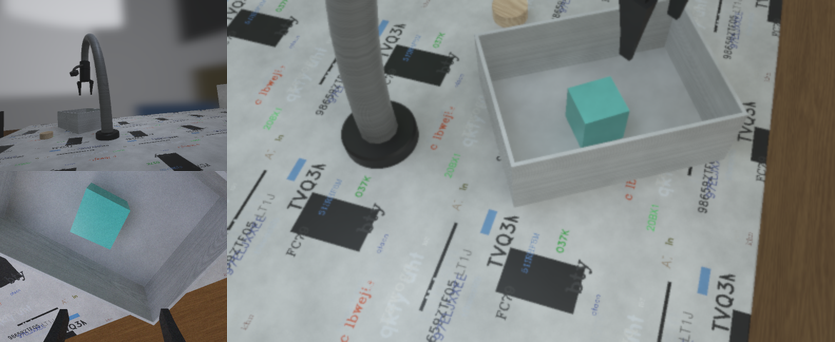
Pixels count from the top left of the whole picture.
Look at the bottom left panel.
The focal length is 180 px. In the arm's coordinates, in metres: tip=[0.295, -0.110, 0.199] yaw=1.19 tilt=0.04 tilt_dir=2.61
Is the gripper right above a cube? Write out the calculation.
Cube: pixel (100, 216)
Where the gripper would land: (112, 234)
Gap right in the image ≈ -0.015 m
Gap up in the image ≈ 0.043 m
Image right, in the arm's axes = (cos(yaw), sin(yaw)) = (cos(1.19), sin(1.19)) = (0.372, 0.928)
Image up, in the arm's axes = (-sin(yaw), cos(yaw)) = (-0.928, 0.372)
Move = gap right × image right + gap up × image up = -0.015 × (0.372, 0.928) + 0.043 × (-0.928, 0.372) = (-0.045, 0.002) m
New position = tip + move = (0.295, -0.110) + (-0.045, 0.002) = (0.250, -0.108) m
Distance to move = √((-0.045)² + 0.002²) = 0.045 m
Lined up (within 0.02 m)? 0.045 ≥ 0.02, so no
